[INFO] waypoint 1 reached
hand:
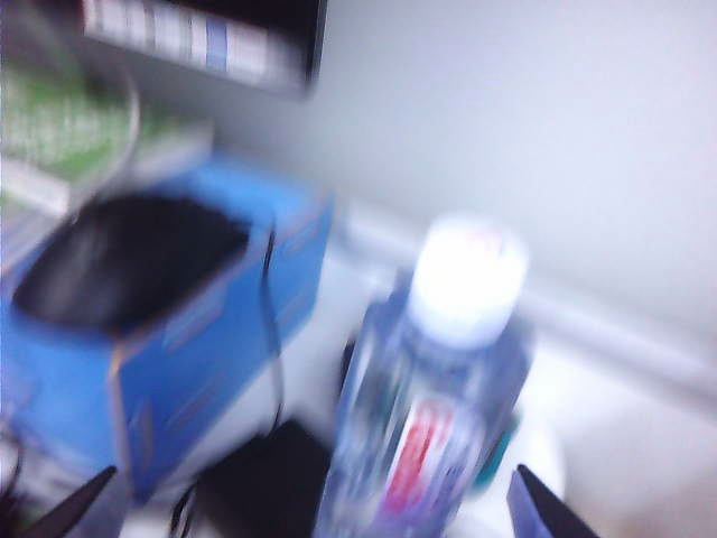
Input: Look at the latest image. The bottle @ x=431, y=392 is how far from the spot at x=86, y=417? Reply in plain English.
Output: That's roughly 7.8 inches.
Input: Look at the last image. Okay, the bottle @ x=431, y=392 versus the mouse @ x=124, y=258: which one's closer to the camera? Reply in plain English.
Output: The bottle is nearer the lens.
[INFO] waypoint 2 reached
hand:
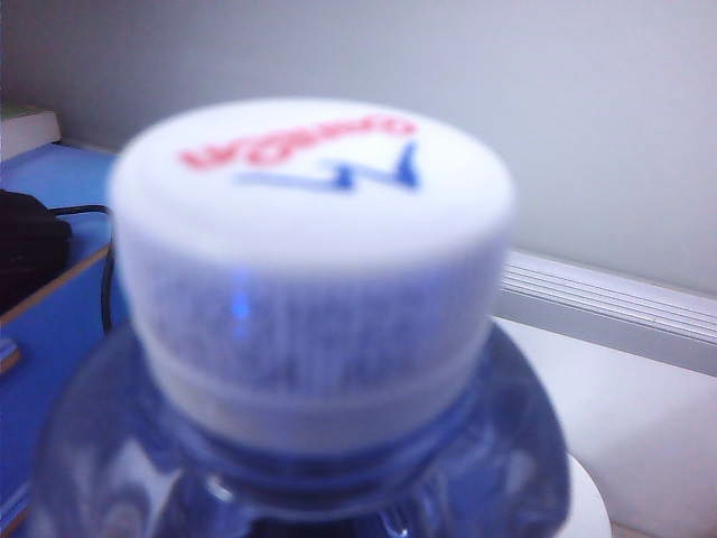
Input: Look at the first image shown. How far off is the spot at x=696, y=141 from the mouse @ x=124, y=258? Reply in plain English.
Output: Estimated: 12.4 inches.
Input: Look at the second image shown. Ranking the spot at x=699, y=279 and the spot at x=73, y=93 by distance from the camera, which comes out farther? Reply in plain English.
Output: I'd go with the spot at x=73, y=93.
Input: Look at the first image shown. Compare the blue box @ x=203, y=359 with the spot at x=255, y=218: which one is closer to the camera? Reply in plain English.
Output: The blue box @ x=203, y=359 is nearer.
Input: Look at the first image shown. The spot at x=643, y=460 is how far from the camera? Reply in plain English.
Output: Roughly 14.8 inches.
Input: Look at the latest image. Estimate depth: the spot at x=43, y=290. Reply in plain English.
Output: 7.0 inches, roughly.
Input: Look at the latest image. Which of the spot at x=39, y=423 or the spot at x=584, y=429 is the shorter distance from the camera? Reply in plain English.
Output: Pretty sure it's the spot at x=39, y=423.
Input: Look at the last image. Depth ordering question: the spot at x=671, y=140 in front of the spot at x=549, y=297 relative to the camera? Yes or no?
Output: yes
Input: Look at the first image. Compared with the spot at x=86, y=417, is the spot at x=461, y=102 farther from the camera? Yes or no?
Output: yes
